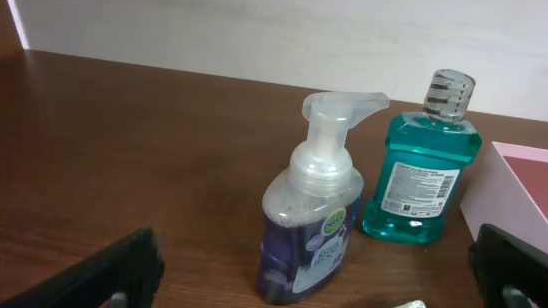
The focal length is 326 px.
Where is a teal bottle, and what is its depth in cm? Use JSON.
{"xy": [420, 173], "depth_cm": 27.3}
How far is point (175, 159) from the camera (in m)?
0.39
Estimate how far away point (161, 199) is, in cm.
33.2
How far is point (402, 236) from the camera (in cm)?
31.4
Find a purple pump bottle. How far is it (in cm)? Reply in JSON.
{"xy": [309, 218], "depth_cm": 20.5}
